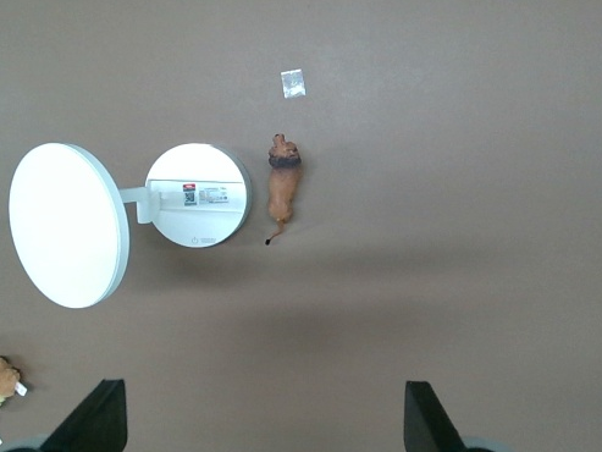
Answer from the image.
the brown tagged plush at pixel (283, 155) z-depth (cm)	48.2
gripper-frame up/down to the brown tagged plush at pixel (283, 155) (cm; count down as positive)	-9.2
